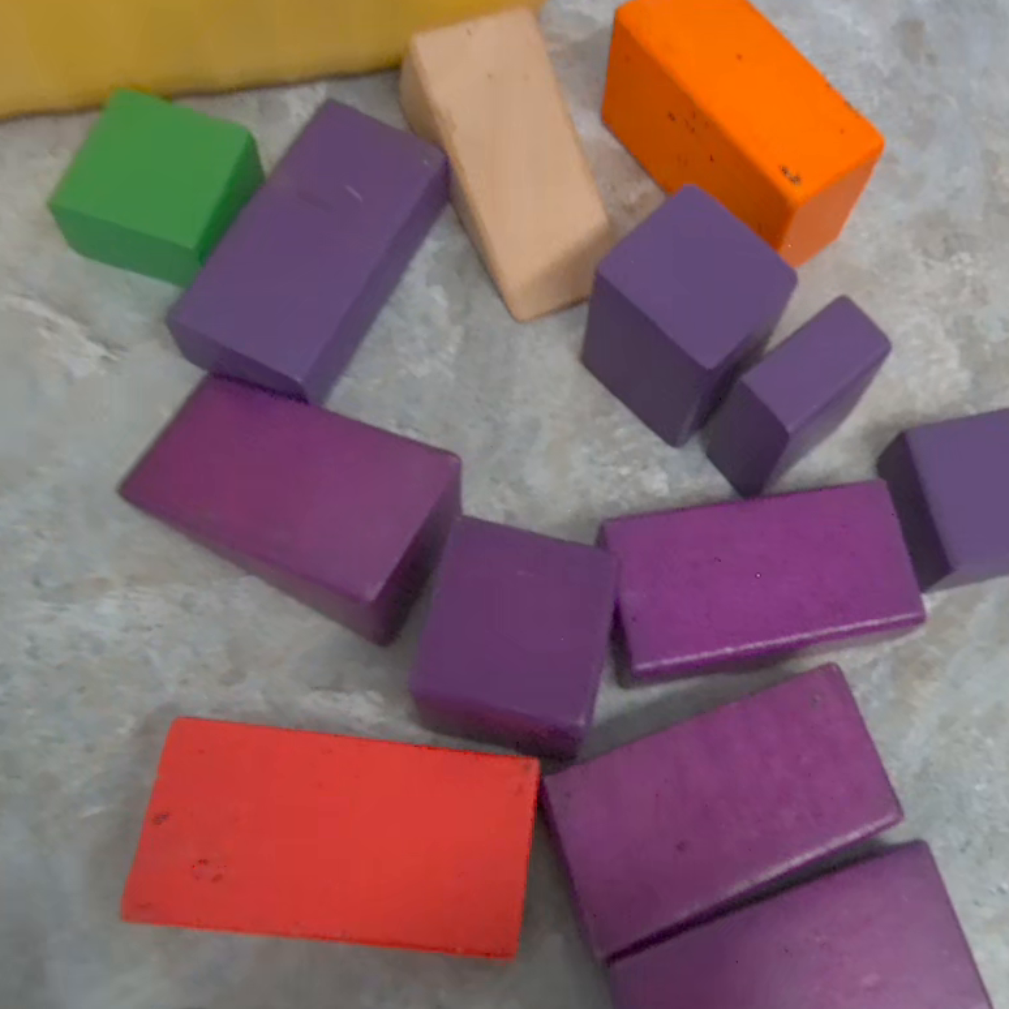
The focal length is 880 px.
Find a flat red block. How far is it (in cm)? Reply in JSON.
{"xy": [333, 838], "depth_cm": 14.2}
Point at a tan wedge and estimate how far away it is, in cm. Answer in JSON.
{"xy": [510, 162], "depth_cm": 20.1}
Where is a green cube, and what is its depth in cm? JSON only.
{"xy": [150, 184], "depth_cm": 18.5}
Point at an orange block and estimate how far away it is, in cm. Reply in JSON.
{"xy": [737, 106], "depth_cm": 19.6}
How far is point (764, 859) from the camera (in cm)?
15.3
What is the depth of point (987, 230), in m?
0.24
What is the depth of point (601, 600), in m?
0.16
